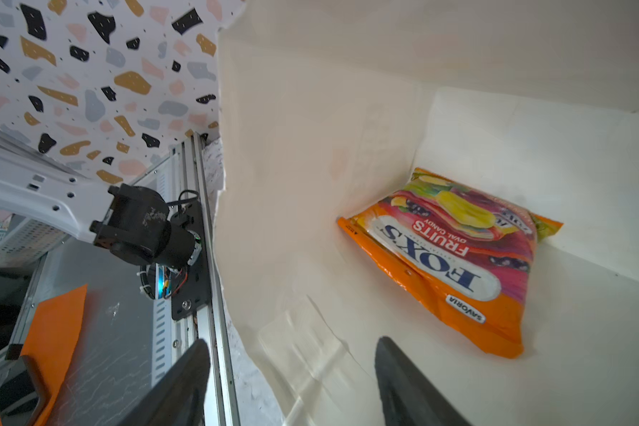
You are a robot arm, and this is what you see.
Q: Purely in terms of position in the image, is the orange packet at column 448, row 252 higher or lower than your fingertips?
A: The orange packet at column 448, row 252 is higher in the image.
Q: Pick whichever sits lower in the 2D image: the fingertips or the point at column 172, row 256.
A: In the 2D image, the fingertips appear lower than the point at column 172, row 256.
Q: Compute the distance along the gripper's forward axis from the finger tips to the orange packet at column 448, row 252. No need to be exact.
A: 11 centimetres along the approach axis.
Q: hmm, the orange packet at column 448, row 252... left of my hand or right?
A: That's right.
